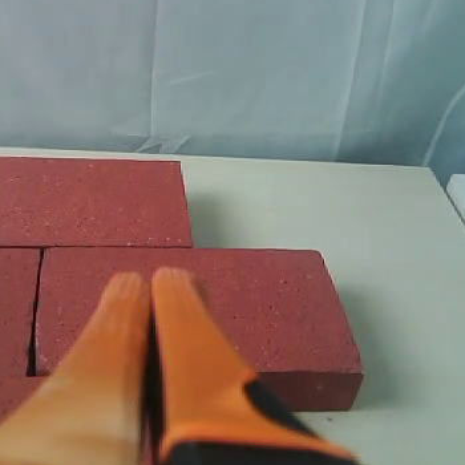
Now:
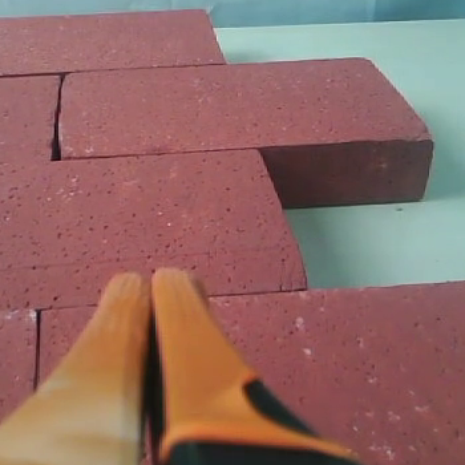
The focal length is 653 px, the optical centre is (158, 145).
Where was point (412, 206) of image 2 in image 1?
[340, 416]
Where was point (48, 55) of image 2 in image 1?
[31, 218]
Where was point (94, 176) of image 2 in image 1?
hidden
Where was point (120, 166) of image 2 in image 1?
hidden
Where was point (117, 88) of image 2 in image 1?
[92, 275]
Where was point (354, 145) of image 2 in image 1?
[295, 373]
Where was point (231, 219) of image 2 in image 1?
out of view
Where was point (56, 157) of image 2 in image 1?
[31, 371]
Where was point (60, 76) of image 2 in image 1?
[40, 251]
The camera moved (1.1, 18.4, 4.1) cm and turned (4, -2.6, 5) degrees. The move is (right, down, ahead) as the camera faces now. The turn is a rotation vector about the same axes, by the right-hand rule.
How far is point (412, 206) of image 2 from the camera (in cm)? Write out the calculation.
Match in image 1: (340, 416)
Lens distortion: small
With the camera's turn undone = (340, 416) rotated by (-4, 2.6, -5) degrees = (405, 456)
Disparity in y = 456 - 206 = 250 px
Pixels from centre = 456 - 145 = 311 px
Depth = (focal length * move down - pixels from centre * move ahead) / disparity = (653 * 18.4 - 311 * 4.1) / 250 = (12015.2 - 1275.1) / 250 = 10740.1 / 250 = 43.0 cm
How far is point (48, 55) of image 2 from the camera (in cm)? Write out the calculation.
Match in image 1: (31, 218)
Lens distortion: small
With the camera's turn undone = (31, 218) rotated by (-4, 2.6, -5) degrees = (69, 273)
Disparity in y = 273 - 55 = 218 px
Pixels from centre = 273 - 145 = 128 px
Depth = (focal length * move down - pixels from centre * move ahead) / disparity = (653 * 18.4 - 128 * 4.1) / 218 = (12015.2 - 524.8) / 218 = 11490.4 / 218 = 52.7 cm
